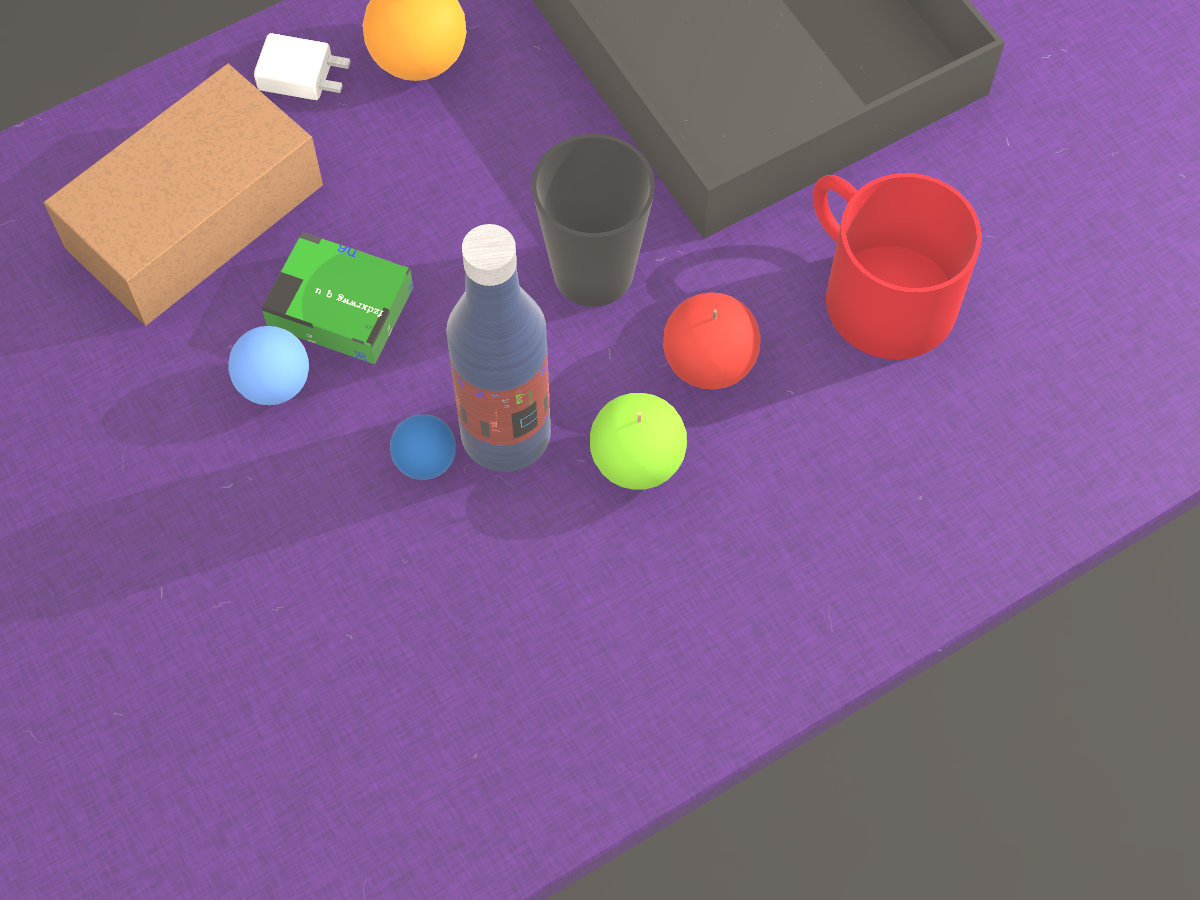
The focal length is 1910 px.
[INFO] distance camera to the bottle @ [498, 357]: 1.13 metres
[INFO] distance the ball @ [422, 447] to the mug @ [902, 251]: 0.37 metres
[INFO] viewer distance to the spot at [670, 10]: 1.42 metres
